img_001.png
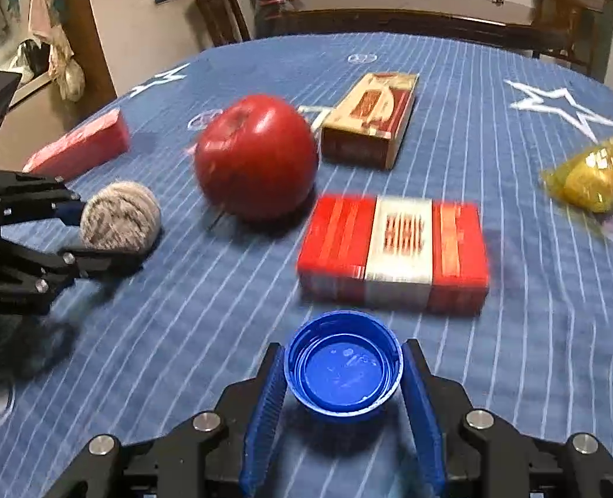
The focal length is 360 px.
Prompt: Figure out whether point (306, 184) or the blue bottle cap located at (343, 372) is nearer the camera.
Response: the blue bottle cap located at (343, 372)

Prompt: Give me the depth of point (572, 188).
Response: 187 millimeters

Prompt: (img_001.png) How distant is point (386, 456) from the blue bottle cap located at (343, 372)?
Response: 39 millimeters

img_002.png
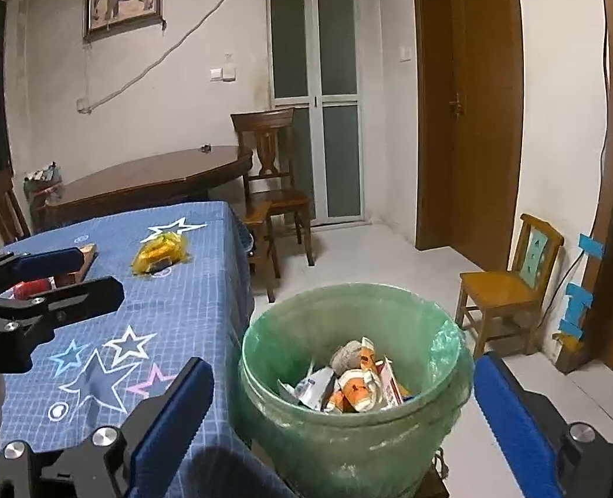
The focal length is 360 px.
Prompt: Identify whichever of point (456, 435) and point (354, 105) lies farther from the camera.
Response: point (354, 105)

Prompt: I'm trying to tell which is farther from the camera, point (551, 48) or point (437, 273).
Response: point (437, 273)

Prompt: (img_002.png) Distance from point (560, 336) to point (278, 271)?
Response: 1518 millimeters

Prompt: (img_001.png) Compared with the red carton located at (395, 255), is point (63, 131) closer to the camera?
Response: nope

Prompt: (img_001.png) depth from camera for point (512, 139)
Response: 263 millimeters

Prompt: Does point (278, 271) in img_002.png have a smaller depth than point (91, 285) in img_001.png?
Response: nope

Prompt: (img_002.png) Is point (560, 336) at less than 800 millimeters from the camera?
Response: nope

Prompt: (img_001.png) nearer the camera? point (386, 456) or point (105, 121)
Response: point (386, 456)

